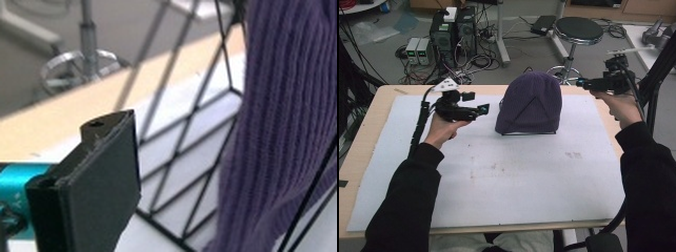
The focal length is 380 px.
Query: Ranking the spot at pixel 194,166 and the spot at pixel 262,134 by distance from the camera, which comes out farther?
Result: The spot at pixel 194,166
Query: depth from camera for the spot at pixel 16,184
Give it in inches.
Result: 3.2 in
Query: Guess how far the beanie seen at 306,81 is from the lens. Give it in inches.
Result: 6.6 in
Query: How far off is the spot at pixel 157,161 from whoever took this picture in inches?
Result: 13.1 in
